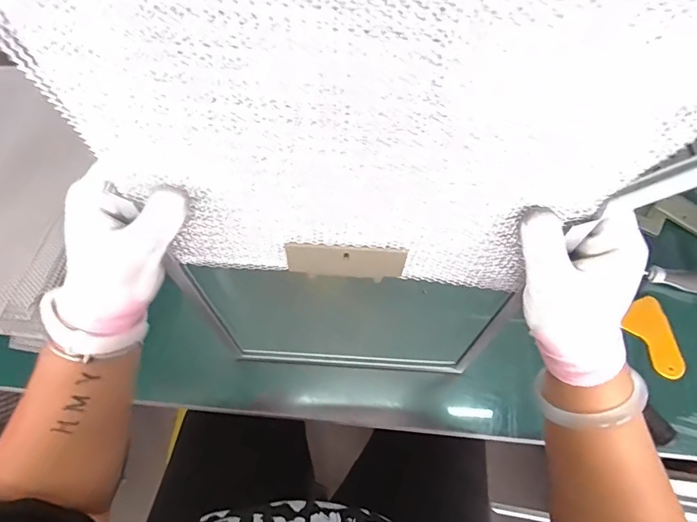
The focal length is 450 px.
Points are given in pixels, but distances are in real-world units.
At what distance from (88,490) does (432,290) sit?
1.728 ft

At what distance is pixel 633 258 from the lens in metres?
0.266

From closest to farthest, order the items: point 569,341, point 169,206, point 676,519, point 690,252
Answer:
point 169,206 < point 569,341 < point 676,519 < point 690,252

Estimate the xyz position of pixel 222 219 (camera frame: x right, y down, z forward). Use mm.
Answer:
(-82, -27, 290)

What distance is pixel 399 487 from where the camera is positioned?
0.662m

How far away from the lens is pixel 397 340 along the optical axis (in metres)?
0.734

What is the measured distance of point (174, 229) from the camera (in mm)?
268

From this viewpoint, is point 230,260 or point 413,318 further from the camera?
point 413,318

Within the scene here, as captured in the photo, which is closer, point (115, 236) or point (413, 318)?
point (115, 236)

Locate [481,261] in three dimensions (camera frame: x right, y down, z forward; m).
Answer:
(0.094, 0.000, 0.316)

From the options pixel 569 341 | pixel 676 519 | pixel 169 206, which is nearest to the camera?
pixel 169 206

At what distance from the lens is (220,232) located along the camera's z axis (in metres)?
0.304

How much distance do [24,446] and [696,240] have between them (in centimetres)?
85.1

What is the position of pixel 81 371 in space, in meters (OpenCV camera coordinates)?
(-0.190, 0.079, 0.317)

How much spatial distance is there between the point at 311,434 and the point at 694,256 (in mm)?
852

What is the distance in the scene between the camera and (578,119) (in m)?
0.218

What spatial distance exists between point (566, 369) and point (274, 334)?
551mm

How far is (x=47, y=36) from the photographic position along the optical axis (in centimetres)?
17.4

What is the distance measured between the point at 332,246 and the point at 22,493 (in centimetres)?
30.0

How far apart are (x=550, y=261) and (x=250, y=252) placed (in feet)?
0.656

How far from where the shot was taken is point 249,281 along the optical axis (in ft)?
2.523

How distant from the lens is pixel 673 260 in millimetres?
699

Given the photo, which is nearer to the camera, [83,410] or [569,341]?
[569,341]
